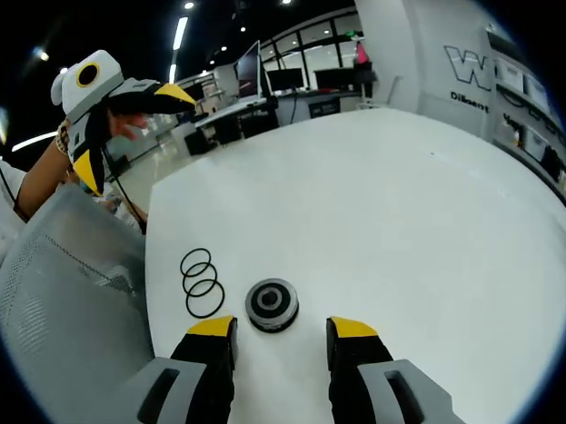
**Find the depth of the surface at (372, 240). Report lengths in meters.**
roughly 0.185m

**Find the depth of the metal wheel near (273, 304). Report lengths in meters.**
roughly 0.130m

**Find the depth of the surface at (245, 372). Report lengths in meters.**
roughly 0.104m

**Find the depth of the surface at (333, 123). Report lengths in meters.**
roughly 0.587m

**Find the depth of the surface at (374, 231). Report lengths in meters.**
roughly 0.194m

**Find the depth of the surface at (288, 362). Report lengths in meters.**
roughly 0.108m

